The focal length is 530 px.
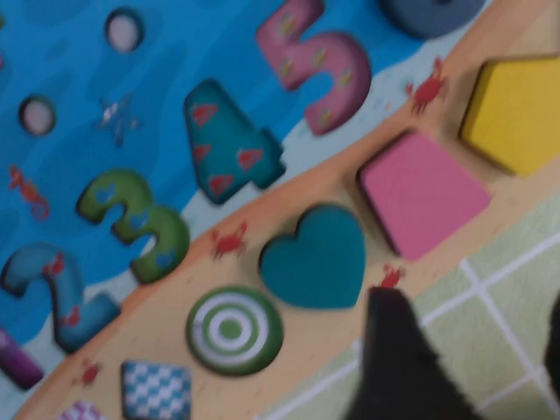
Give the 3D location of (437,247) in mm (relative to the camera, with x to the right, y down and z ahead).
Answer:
(54, 11, 184)

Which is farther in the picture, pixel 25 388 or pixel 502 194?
pixel 25 388

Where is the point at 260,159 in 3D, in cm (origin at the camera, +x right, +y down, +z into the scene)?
(-0.7, -1.9, 17.9)

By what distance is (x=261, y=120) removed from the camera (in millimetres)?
176

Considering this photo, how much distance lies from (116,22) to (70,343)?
115 millimetres

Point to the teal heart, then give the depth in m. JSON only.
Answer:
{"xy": [316, 257], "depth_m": 0.180}

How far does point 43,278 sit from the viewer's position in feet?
0.631

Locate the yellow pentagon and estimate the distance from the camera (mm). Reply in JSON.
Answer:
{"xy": [516, 110], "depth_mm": 164}

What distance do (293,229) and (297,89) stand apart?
0.047 metres

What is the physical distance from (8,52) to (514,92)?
16.2 cm

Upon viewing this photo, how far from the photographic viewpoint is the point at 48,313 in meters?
0.196

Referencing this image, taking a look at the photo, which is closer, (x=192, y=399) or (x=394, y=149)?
(x=394, y=149)

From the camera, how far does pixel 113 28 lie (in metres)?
0.173

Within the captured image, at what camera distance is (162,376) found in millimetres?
204

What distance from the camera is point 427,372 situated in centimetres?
7.7

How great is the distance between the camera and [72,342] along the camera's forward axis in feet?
0.647

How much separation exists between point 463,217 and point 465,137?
25mm

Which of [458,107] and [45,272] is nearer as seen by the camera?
[458,107]

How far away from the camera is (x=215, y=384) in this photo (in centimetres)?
20.3
